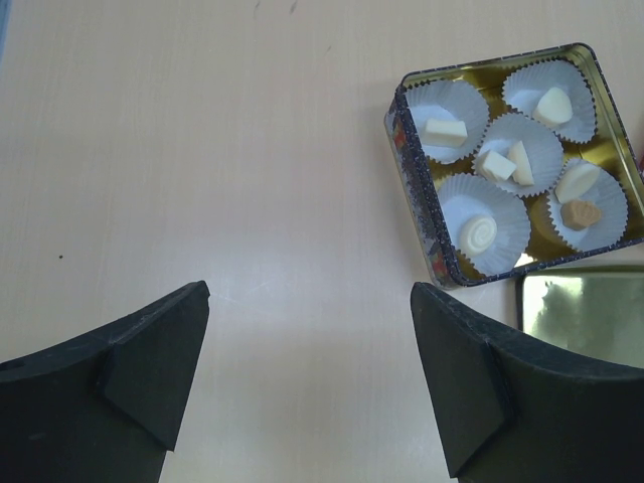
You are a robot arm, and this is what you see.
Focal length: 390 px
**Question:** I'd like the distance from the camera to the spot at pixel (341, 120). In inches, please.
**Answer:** 13.7 in

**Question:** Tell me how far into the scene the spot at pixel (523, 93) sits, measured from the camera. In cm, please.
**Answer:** 34.4 cm

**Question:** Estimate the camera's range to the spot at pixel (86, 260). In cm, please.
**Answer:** 31.1 cm

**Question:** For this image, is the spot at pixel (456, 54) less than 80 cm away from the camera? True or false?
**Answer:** true

